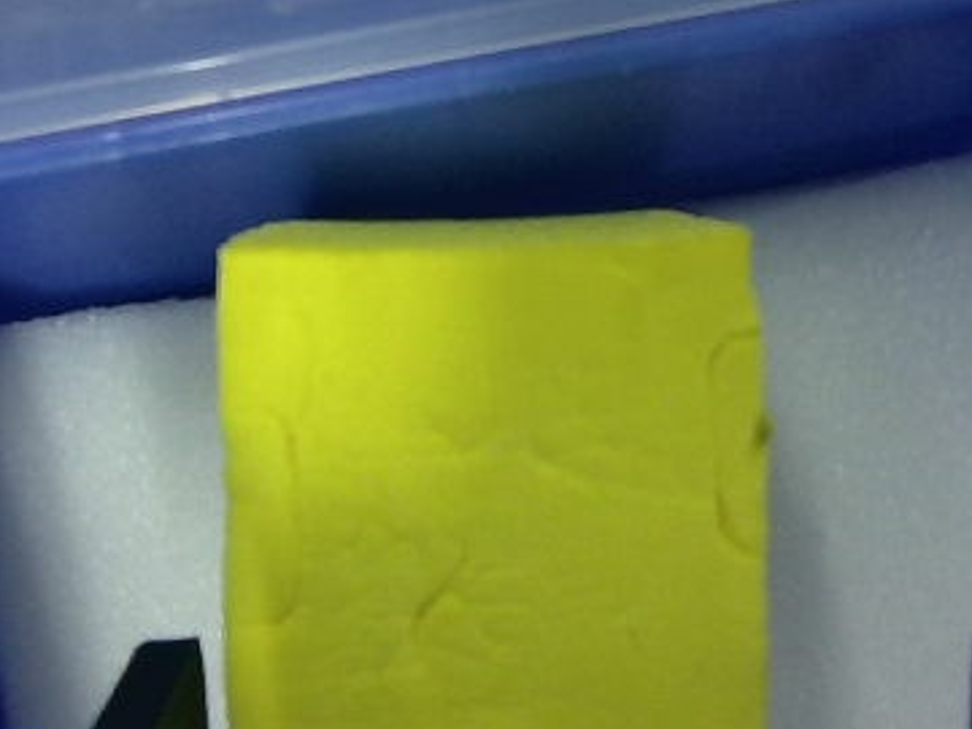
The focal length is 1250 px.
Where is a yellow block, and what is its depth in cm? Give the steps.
Pixel: (495, 430)
Edges: (229, 522), (761, 509)
Apparent size = √((761 - 229)² + (522 - 509)²) = 532 px
Physical size ≈ 5.6 cm
Depth = focal length · physical size / apparent size = 1250 · 5.6 / 532 = 13.2 cm
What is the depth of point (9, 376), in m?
0.191
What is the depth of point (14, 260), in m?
0.178
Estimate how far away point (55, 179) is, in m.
0.159
